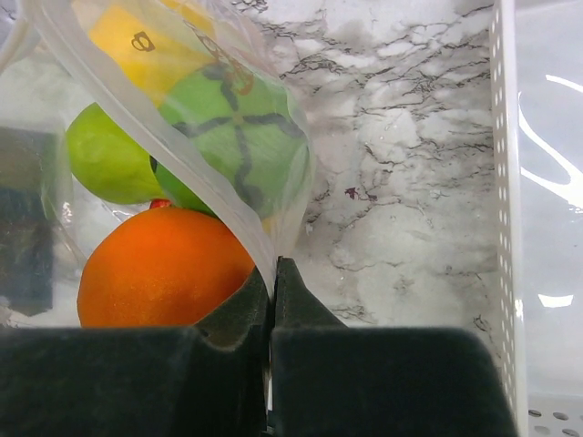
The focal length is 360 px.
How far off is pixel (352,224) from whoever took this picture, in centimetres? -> Around 28.5 centimetres
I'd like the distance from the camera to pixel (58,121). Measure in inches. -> Around 14.5 inches
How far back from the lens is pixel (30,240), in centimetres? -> Around 38.9 centimetres
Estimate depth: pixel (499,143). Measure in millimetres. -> Around 220 millimetres
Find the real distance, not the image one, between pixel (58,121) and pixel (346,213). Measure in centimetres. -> Around 31.6 centimetres
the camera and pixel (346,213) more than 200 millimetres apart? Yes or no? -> Yes
